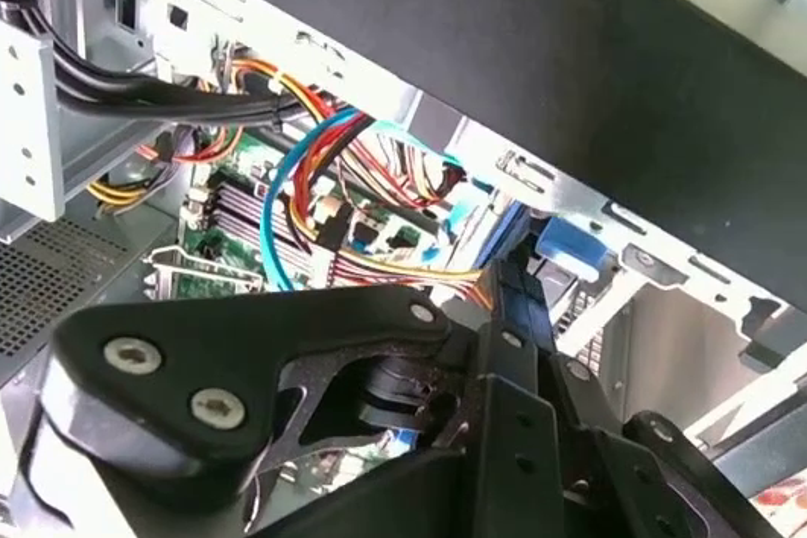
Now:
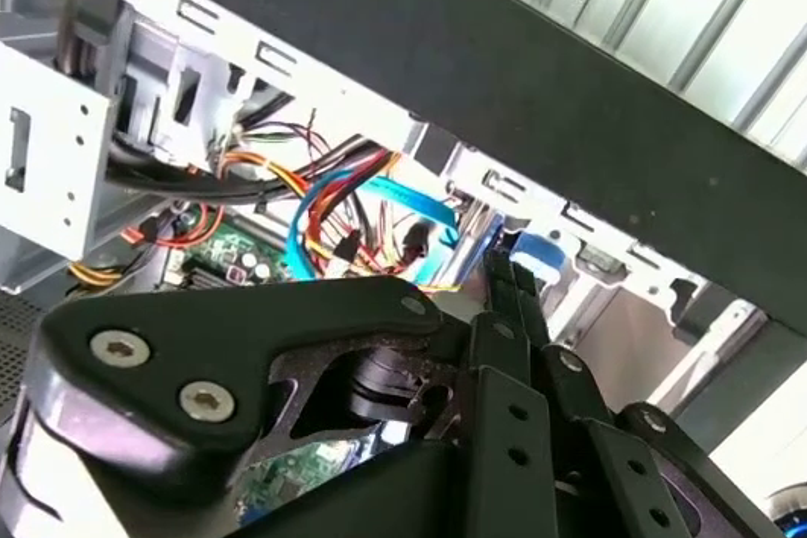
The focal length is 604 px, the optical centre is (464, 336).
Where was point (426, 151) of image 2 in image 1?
[421, 124]
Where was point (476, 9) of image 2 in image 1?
out of view
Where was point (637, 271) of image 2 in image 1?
[700, 280]
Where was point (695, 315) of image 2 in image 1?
[773, 337]
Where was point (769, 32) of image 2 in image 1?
out of view
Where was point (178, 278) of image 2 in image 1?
[204, 195]
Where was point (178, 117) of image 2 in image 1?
[174, 21]
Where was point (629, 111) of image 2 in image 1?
[707, 86]
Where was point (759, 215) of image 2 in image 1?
out of view
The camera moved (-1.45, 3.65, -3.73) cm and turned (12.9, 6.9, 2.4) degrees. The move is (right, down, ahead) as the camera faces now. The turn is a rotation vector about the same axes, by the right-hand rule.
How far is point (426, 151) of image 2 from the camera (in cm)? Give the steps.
Match in image 1: (421, 124)
Lens distortion: small
With the camera's turn undone = (421, 124) rotated by (-12.9, -6.9, -2.4) degrees = (345, 269)
Parallax in y = 269 - 151 = 118 px
Pixels from centre = 269 - 336 = -67 px
Depth = (focal length × move down - pixels from centre × move ahead) / parallax = (604 × 3.65 - (-67) × (-3.73)) / 118 = (2204.6 - 249.91) / 118 = 1954.69 / 118 = 16.6 cm
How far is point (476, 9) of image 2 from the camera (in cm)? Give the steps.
Match in image 1: out of view, so can't triangulate
Estimated depth ≈ 14.3 cm
